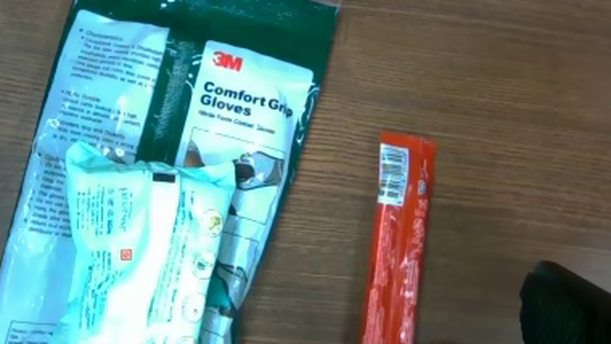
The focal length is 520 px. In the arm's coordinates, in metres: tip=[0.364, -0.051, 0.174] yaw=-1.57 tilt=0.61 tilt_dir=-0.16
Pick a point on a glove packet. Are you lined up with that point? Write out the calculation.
Glove packet: at (201, 126)
Spot straight below the gripper: (213, 228)
Offset right in the picture ≈ -0.006 m
Offset up in the picture ≈ 0.050 m
Picture right, in the arm's axes = (cos(yaw), sin(yaw)) = (cos(-1.57), sin(-1.57)) = (0.001, -1.000)
Picture up, in the arm's axes = (-sin(yaw), cos(yaw)) = (1.000, 0.001)
Move = offset right · picture right + offset up · picture up = -0.006 · (0.001, -1.000) + 0.050 · (1.000, 0.001) = (0.050, 0.006) m
Target = tip + move = (0.364, -0.051) + (0.050, 0.006) = (0.414, -0.045) m
Distance to move = √(0.050² + 0.006²) = 0.050 m
Lined up (within 0.02 m)? 0.050 ≥ 0.02, so no
